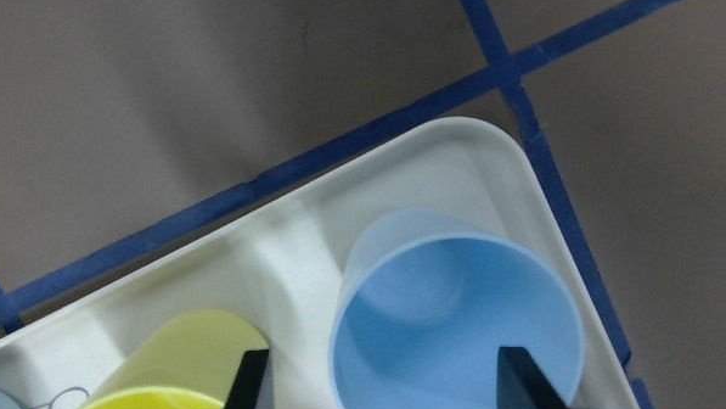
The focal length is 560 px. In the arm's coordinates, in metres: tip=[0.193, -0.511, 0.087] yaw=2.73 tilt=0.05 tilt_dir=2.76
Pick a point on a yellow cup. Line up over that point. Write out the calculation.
Yellow cup: pixel (179, 375)
Going straight down, the gripper lands at: (359, 282)
Error right in the picture ≈ -0.061 m
Error up in the picture ≈ -0.004 m
Picture right, in the arm's axes = (cos(yaw), sin(yaw)) = (cos(2.73), sin(2.73)) = (-0.916, 0.400)
Picture up, in the arm's axes = (-sin(yaw), cos(yaw)) = (-0.400, -0.916)
Move = error right · picture right + error up · picture up = -0.061 · (-0.916, 0.400) + (-0.004) · (-0.400, -0.916) = (0.057, -0.021) m
New position = tip + move = (0.193, -0.511) + (0.057, -0.021) = (0.250, -0.532) m
Distance to move = √(0.057² + (-0.021)²) = 0.061 m
Already lined up (within 0.02 m)? 0.061 ≥ 0.02, so no
